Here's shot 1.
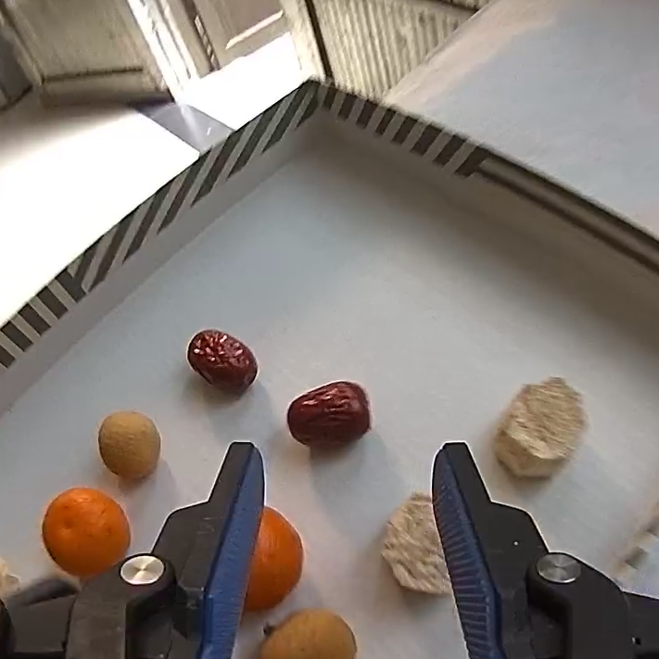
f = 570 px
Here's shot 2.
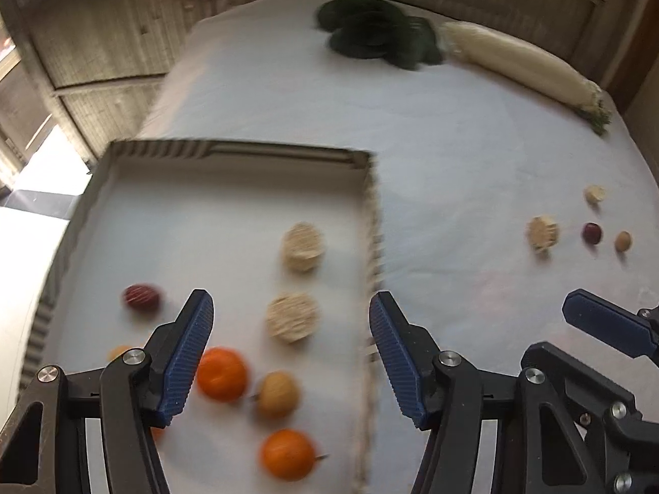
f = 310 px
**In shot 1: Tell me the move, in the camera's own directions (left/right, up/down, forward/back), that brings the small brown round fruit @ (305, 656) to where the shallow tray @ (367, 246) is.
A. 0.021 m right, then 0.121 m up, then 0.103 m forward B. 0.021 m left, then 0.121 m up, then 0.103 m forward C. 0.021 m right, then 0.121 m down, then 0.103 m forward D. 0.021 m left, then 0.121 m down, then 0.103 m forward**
A. 0.021 m right, then 0.121 m up, then 0.103 m forward

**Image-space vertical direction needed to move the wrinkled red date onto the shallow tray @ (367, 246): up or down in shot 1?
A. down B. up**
B. up

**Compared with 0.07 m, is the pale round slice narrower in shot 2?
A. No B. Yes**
B. Yes

